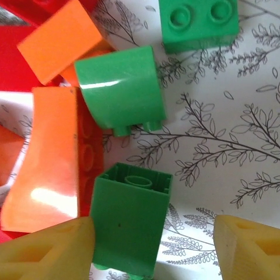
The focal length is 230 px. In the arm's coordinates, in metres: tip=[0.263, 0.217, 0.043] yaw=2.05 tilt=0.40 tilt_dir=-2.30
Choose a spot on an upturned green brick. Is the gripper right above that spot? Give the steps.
Upturned green brick: pixel (130, 224)
Where the gripper would land: (154, 226)
Gap right in the picture: about -0.009 m
Gap up in the picture: about 0.001 m
Picture right, in the arm's axes = (cos(yaw), sin(yaw)) = (cos(2.05), sin(2.05)) = (-0.461, 0.887)
Picture up, in the arm's axes = (-sin(yaw), cos(yaw)) = (-0.887, -0.461)
Move = gap right * picture right + gap up * picture up = -0.009 * (-0.461, 0.887) + 0.001 * (-0.887, -0.461) = (0.003, -0.008) m
Target = tip + move = (0.263, 0.217) + (0.003, -0.008) = (0.266, 0.209) m
Length of the move = sqrt(0.003^2 + (-0.008)^2) = 0.009 m
Lined up (within 0.02 m)? 0.009 < 0.02, so yes
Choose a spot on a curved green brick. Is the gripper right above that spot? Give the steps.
Curved green brick: pixel (121, 87)
Where the gripper would land: (154, 226)
Gap right in the picture: about -0.012 m
Gap up in the picture: about 0.057 m
Picture right, in the arm's axes = (cos(yaw), sin(yaw)) = (cos(2.05), sin(2.05)) = (-0.461, 0.887)
Picture up, in the arm's axes = (-sin(yaw), cos(yaw)) = (-0.887, -0.461)
Move = gap right * picture right + gap up * picture up = -0.012 * (-0.461, 0.887) + 0.057 * (-0.887, -0.461) = (-0.045, -0.037) m
Target = tip + move = (0.263, 0.217) + (-0.045, -0.037) = (0.218, 0.180) m
Length of the move = sqrt((-0.045)^2 + (-0.037)^2) = 0.058 m
Lined up (within 0.02 m)? 0.058 >= 0.02, so no
